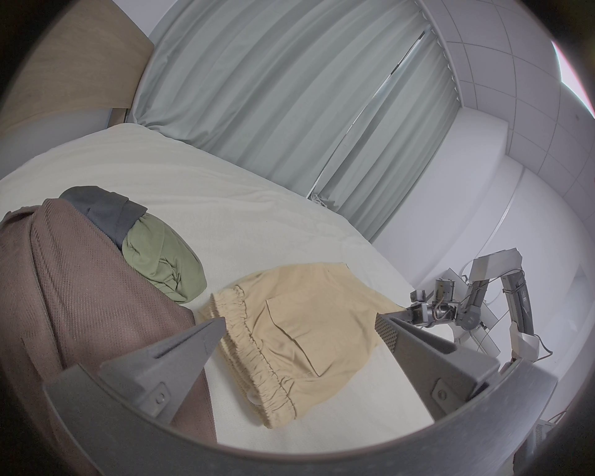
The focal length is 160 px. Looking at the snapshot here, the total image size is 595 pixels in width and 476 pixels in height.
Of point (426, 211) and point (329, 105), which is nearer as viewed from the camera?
point (329, 105)

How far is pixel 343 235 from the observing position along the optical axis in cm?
99.5

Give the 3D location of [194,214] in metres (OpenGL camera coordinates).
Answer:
(-0.226, 0.052, -0.315)

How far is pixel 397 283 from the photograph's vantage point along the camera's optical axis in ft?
2.58

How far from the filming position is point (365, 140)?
120.1cm

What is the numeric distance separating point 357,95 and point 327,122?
0.36 m

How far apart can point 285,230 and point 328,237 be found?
0.28 meters

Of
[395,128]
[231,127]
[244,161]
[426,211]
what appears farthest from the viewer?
[426,211]

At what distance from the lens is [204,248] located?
0.868 feet

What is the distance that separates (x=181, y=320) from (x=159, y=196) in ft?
0.94

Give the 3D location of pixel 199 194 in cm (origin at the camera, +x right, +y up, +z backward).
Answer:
(-26.9, 12.2, -39.3)

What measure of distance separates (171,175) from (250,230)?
0.30 meters

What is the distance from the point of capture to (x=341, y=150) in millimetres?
1218

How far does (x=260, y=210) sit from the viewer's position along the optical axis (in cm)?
54.9

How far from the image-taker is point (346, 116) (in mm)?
1039

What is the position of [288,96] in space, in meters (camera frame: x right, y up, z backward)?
(-0.057, 0.912, -0.824)

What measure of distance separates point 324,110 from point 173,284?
4.280 feet

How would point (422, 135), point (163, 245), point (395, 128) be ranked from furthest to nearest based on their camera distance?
point (422, 135) → point (395, 128) → point (163, 245)

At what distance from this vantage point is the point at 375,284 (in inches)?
23.28

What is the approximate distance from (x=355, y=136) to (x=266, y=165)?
789 mm

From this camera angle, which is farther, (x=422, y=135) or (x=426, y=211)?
(x=426, y=211)

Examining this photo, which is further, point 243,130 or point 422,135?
point 422,135

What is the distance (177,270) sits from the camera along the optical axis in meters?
0.17
